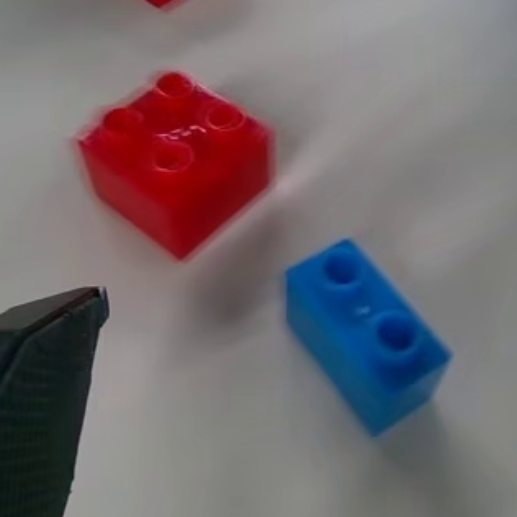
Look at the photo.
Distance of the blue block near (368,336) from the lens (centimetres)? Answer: I'd estimate 11.7 centimetres.
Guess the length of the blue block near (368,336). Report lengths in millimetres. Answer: Probably 36 millimetres.
